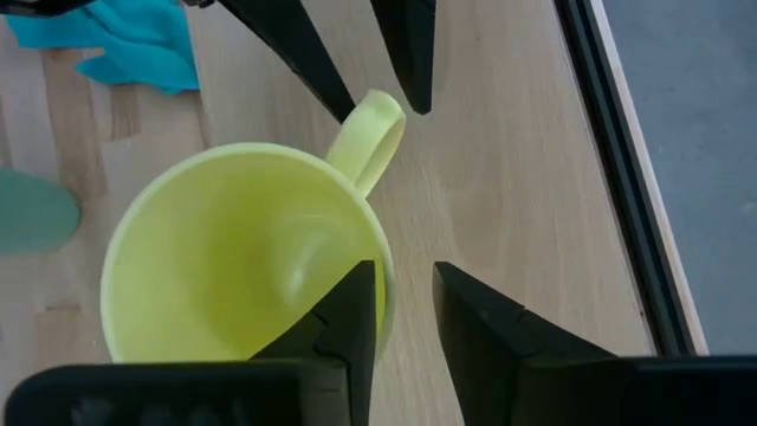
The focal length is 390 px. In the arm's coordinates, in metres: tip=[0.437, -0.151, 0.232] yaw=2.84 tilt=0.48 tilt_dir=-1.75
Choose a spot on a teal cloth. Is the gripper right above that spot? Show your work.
Teal cloth: at (137, 28)
Going straight down, the gripper lands at: (408, 268)
Offset right in the picture: about -0.232 m
Offset up in the picture: about 0.202 m
Picture right, in the arm's axes = (cos(yaw), sin(yaw)) = (cos(2.84), sin(2.84)) = (-0.955, 0.297)
Picture up, in the arm's axes = (-sin(yaw), cos(yaw)) = (-0.297, -0.955)
Move = offset right * picture right + offset up * picture up = -0.232 * (-0.955, 0.297) + 0.202 * (-0.297, -0.955) = (0.162, -0.262) m
Target = tip + move = (0.437, -0.151) + (0.162, -0.262) = (0.599, -0.413) m
Distance to move = sqrt(0.162^2 + (-0.262)^2) = 0.308 m
Lined up (within 0.02 m)? 0.308 >= 0.02, so no
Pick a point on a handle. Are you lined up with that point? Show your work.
Handle: at (363, 147)
Going straight down, the gripper lands at: (408, 268)
Offset right in the picture: about -0.016 m
Offset up in the picture: about 0.040 m
Picture right, in the arm's axes = (cos(yaw), sin(yaw)) = (cos(2.84), sin(2.84)) = (-0.955, 0.297)
Picture up, in the arm's axes = (-sin(yaw), cos(yaw)) = (-0.297, -0.955)
Move = offset right * picture right + offset up * picture up = -0.016 * (-0.955, 0.297) + 0.040 * (-0.297, -0.955) = (0.003, -0.043) m
Target = tip + move = (0.437, -0.151) + (0.003, -0.043) = (0.440, -0.194) m
Distance to move = sqrt(0.003^2 + (-0.043)^2) = 0.043 m
Lined up (within 0.02 m)? 0.043 >= 0.02, so no
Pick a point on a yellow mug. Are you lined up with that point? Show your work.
Yellow mug: at (245, 231)
Going straight down, the gripper lands at: (408, 268)
Offset right in the picture: about -0.063 m
Offset up in the picture: about 0.015 m
Picture right, in the arm's axes = (cos(yaw), sin(yaw)) = (cos(2.84), sin(2.84)) = (-0.955, 0.297)
Picture up, in the arm's axes = (-sin(yaw), cos(yaw)) = (-0.297, -0.955)
Move = offset right * picture right + offset up * picture up = -0.063 * (-0.955, 0.297) + 0.015 * (-0.297, -0.955) = (0.056, -0.033) m
Target = tip + move = (0.437, -0.151) + (0.056, -0.033) = (0.493, -0.184) m
Distance to move = sqrt(0.056^2 + (-0.033)^2) = 0.065 m
Lined up (within 0.02 m)? 0.065 >= 0.02, so no
